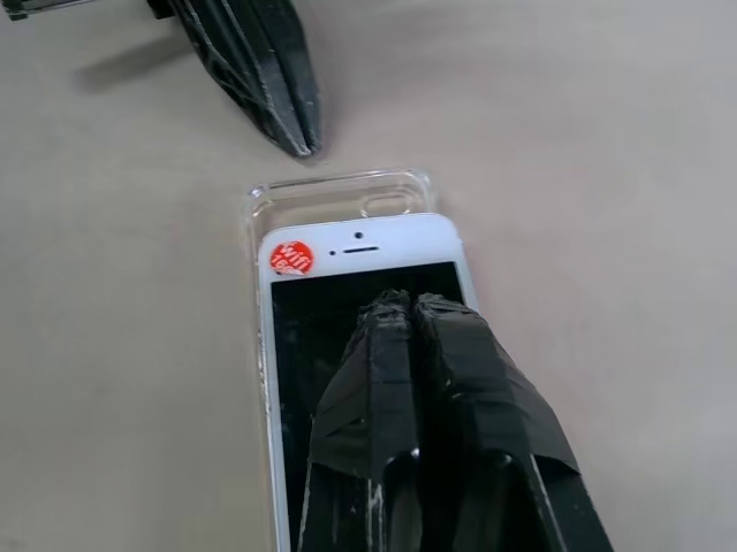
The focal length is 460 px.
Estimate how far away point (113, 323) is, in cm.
12.0
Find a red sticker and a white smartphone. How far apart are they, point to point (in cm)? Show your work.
Red sticker: at (293, 258), depth: about 11.8 cm
White smartphone: at (320, 270), depth: about 11.8 cm
Offset in the image plane: about 0.8 cm
Depth offset = 11.8 - 11.8 = 0.0 cm
Total distance = sqrt(offset in the image plane^2 + depth offset^2) = sqrt(0.8^2 + 0.0^2) = 0.8 cm
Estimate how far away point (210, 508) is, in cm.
10.3
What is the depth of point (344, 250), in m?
0.12
